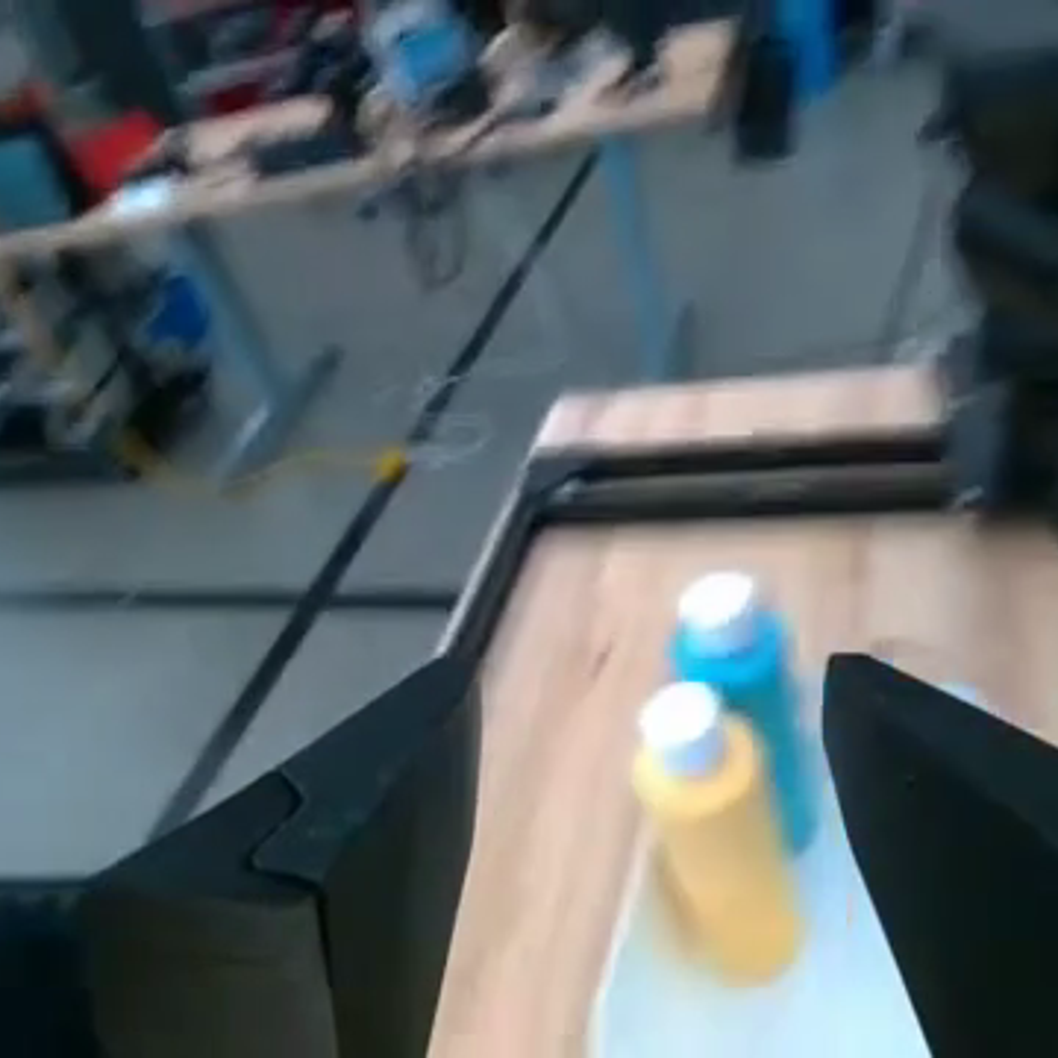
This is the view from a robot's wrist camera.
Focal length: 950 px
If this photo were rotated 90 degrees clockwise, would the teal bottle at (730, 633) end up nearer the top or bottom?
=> bottom
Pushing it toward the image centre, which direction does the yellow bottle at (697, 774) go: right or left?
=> left
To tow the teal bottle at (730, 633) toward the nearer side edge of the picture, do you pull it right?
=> yes
